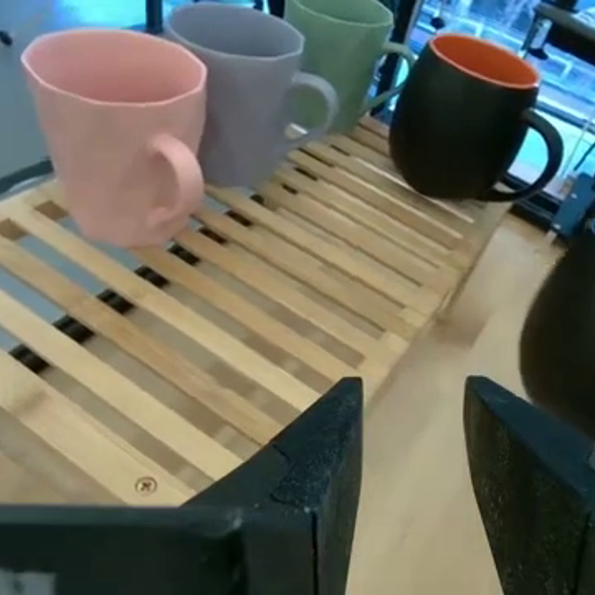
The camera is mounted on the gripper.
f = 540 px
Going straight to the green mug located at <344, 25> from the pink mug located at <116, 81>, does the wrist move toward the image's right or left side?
Right

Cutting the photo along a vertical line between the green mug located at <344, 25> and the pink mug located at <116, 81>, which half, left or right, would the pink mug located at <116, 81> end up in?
Left

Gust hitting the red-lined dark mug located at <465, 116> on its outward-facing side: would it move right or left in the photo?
Left

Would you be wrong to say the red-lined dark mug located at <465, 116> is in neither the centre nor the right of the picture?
Yes

